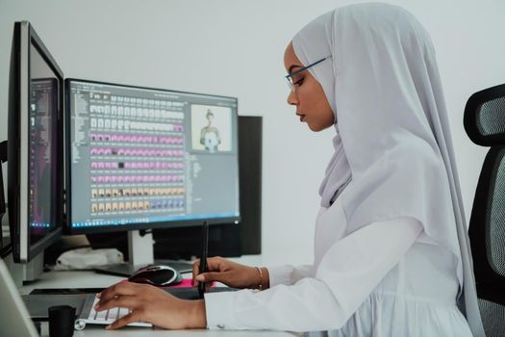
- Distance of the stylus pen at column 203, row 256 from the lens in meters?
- 1.47 meters.
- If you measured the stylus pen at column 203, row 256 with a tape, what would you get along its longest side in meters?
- 0.15 meters.
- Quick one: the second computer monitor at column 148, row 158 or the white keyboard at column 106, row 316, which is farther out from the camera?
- The second computer monitor.
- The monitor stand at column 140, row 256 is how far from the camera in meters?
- 1.81 meters.
